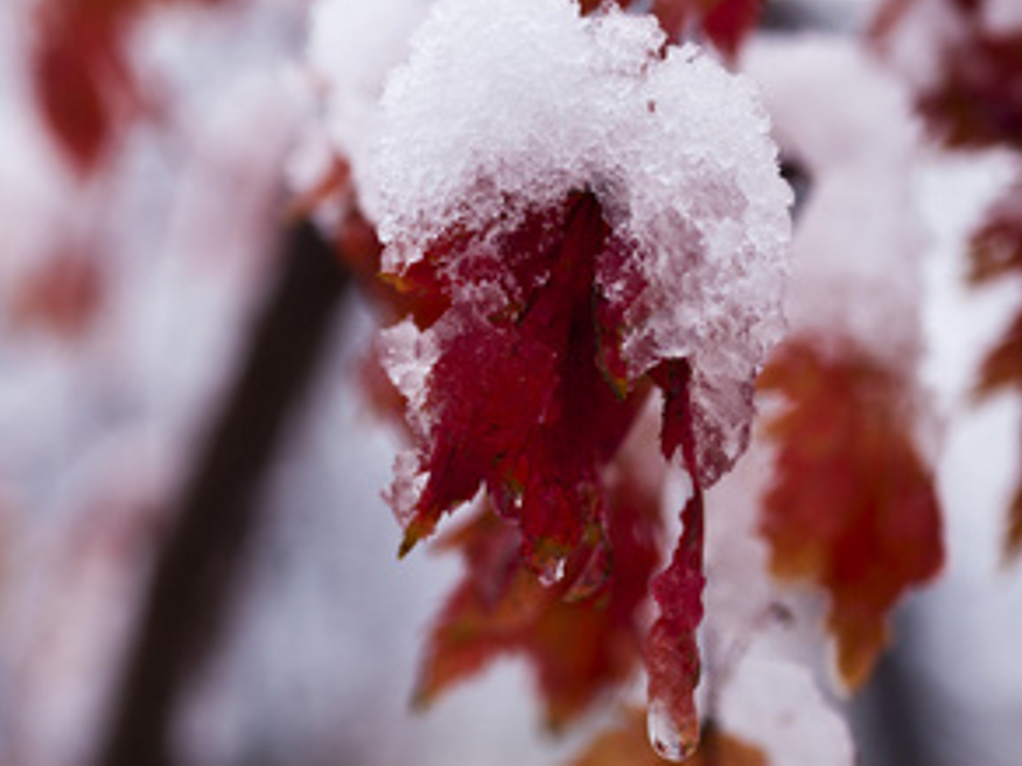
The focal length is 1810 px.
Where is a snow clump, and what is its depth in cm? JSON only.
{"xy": [603, 141], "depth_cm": 20.6}
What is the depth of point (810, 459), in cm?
28.2
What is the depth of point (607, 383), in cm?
20.3
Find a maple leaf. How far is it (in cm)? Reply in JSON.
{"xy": [526, 386], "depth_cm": 19.7}
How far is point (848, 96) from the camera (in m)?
0.308
